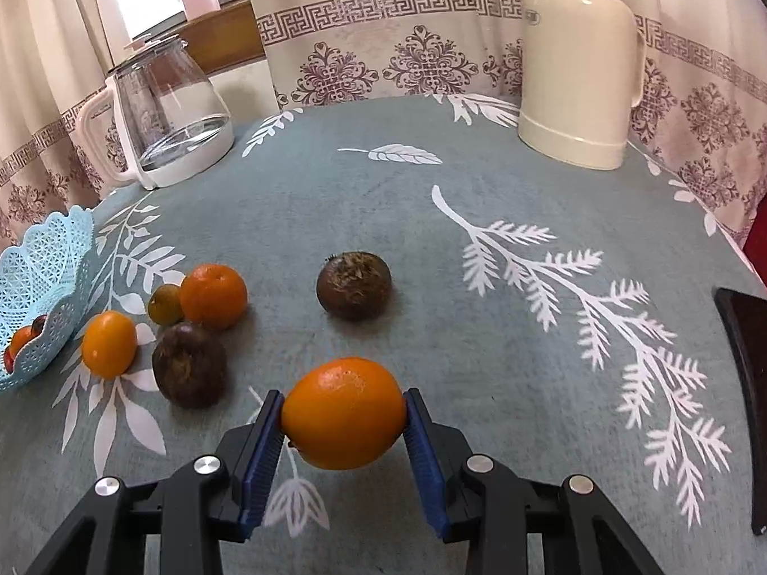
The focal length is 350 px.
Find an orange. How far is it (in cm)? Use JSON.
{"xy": [345, 415], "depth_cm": 10.0}
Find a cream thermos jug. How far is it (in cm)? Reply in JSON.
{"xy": [579, 88], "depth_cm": 20.9}
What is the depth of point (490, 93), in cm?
42.3
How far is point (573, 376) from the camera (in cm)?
13.4
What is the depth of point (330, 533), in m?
0.116
